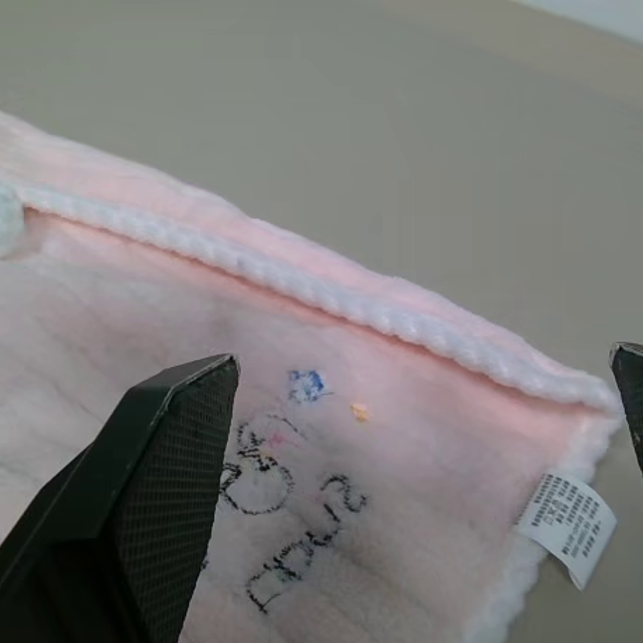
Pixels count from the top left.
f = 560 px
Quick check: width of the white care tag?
Roughly 22mm.

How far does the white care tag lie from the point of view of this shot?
Roughly 147mm.

